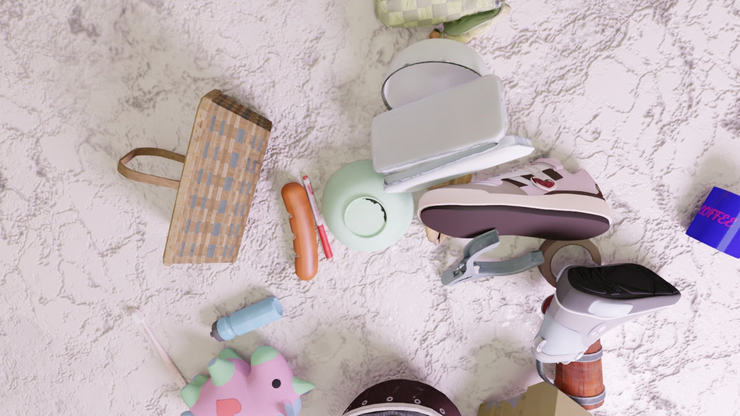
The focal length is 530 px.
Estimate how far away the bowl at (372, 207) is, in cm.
82.4
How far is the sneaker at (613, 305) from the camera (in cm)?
81.3
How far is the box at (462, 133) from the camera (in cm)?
73.2
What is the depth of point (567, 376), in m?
0.834
